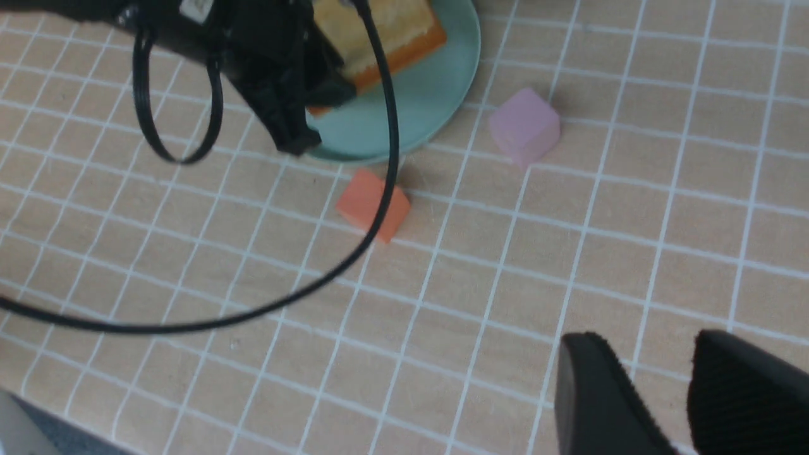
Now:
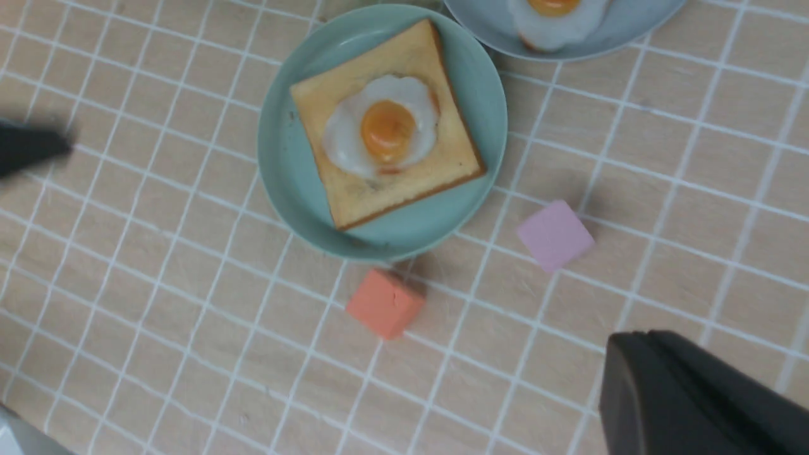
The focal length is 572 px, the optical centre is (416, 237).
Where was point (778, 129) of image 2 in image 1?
[704, 28]
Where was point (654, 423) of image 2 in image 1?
on the gripper
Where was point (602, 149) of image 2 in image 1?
[558, 61]
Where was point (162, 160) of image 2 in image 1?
[161, 121]
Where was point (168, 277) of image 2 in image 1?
[162, 221]
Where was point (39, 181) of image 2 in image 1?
[41, 153]
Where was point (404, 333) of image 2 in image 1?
[392, 241]
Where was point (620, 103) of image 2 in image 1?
[569, 25]
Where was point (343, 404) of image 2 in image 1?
[335, 314]
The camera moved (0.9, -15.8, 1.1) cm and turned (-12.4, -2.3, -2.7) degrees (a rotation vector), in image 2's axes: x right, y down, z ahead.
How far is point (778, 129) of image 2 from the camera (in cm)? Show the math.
Same point in image 1: (704, 28)
Lens distortion: small
Without the rotation = (704, 28) rotated by (12.4, 2.3, 2.7) degrees = (782, -117)
Disparity in y = -117 - 129 = -246 px
Pixels from centre = -117 - 237 = -354 px
Depth = (focal length * move down - pixels from centre * move ahead) / disparity = (572 * (-15.8) - (-354) * 1.1) / (-246) = (-9037.6 - (-389.4)) / (-246) = -8648.2 / (-246) = 35.2 cm
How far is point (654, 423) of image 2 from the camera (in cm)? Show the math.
Same point in image 1: it moves with the camera, so can't triangulate
Depth by eye: about 8.5 cm
